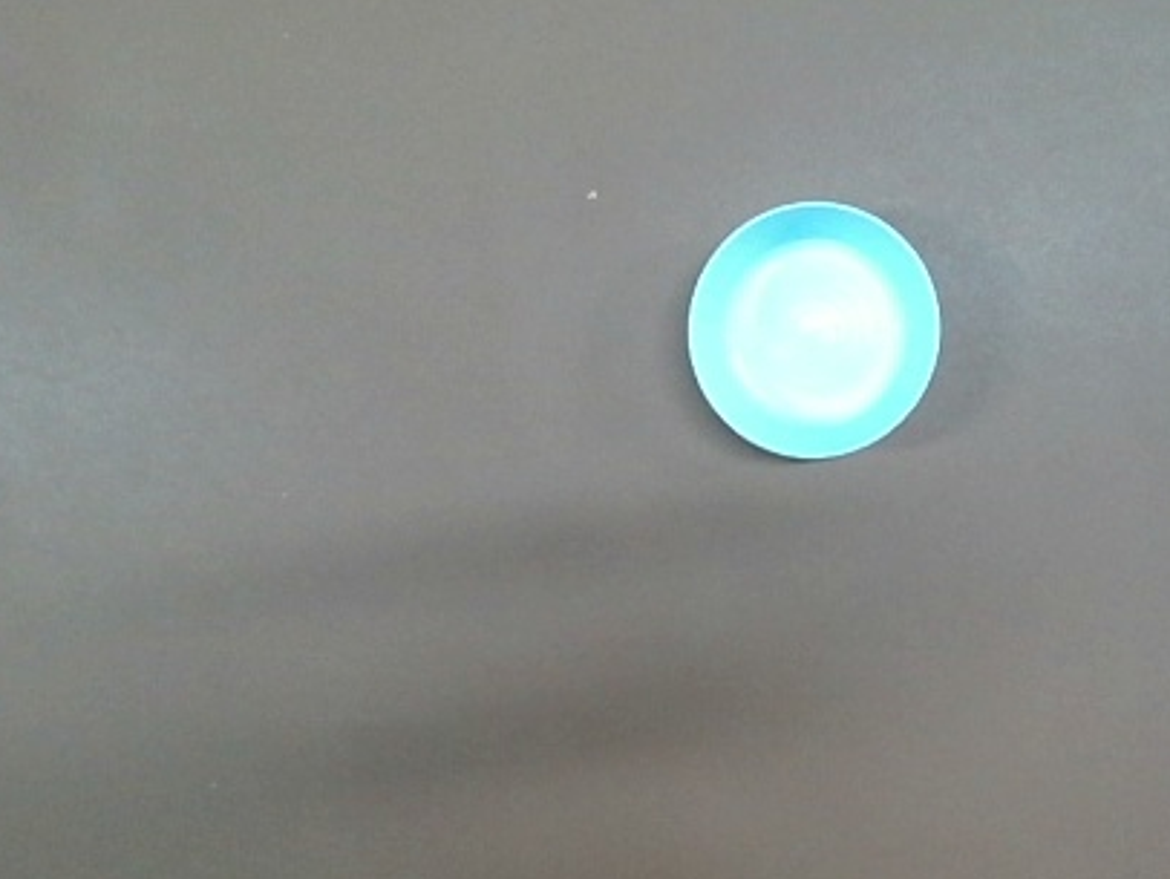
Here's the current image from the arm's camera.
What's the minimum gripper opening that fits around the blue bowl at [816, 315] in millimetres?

124 mm

